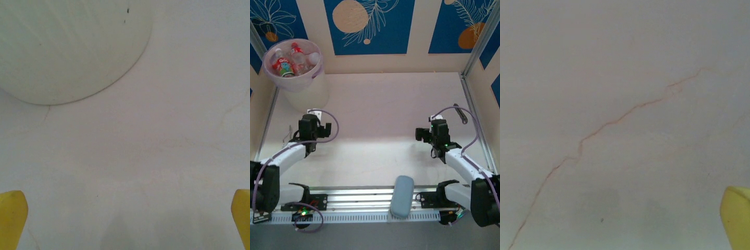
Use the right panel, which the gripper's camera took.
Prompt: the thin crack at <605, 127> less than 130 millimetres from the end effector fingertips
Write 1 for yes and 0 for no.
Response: 1

